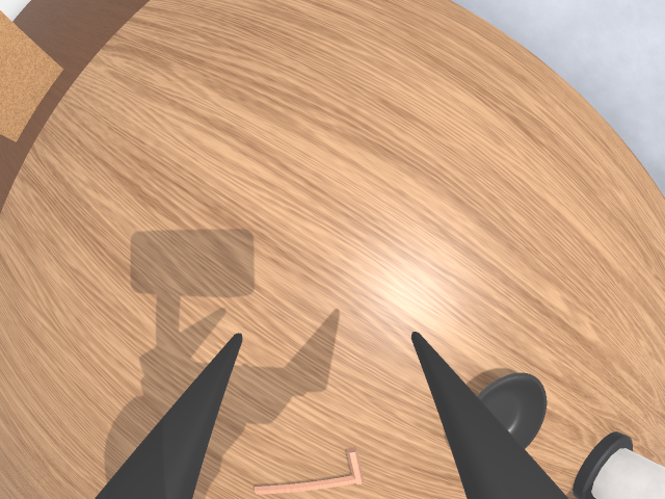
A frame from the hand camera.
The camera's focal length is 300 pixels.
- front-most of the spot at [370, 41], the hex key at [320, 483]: The hex key at [320, 483]
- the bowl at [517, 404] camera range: 18.6 centimeters
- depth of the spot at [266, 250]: 19.6 centimeters
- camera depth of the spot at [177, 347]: 18.7 centimeters
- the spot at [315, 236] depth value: 19.8 centimeters
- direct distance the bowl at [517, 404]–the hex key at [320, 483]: 16.2 centimeters
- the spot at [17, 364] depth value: 17.5 centimeters
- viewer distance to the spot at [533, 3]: 17.3 centimeters
